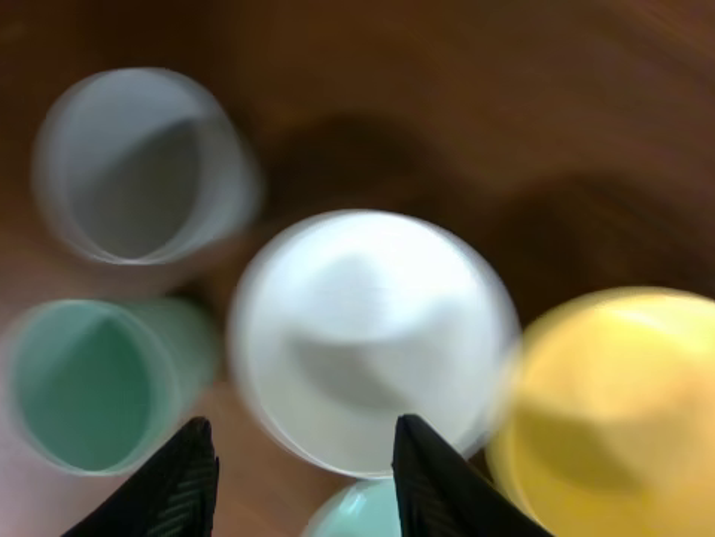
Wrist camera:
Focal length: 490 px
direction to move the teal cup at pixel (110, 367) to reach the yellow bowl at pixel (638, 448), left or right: right
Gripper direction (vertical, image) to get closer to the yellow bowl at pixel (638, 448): down.
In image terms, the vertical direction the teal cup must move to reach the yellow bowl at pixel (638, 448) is down.
